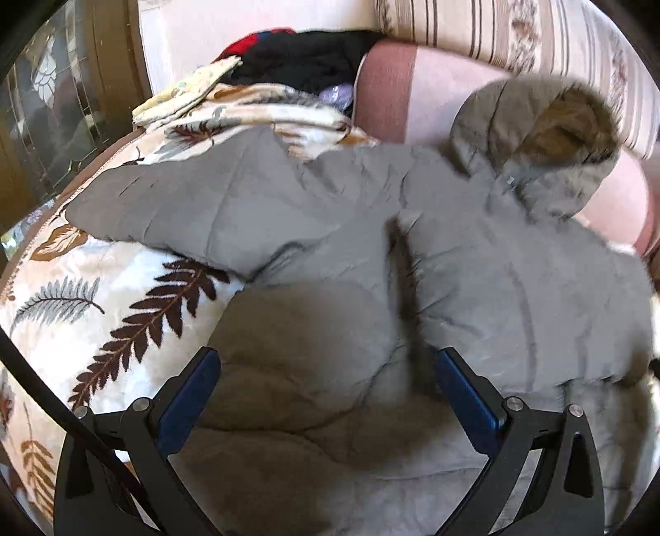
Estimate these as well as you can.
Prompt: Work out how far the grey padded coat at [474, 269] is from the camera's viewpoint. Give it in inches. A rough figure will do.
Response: 5 inches

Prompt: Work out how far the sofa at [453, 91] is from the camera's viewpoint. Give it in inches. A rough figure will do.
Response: 12 inches

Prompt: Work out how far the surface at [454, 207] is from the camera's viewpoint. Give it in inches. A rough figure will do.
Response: 9 inches

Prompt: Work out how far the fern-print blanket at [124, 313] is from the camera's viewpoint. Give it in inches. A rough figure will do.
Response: 7 inches

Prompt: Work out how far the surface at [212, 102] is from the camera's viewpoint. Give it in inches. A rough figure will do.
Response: 18 inches

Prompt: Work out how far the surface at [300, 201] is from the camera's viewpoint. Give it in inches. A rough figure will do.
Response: 7 inches

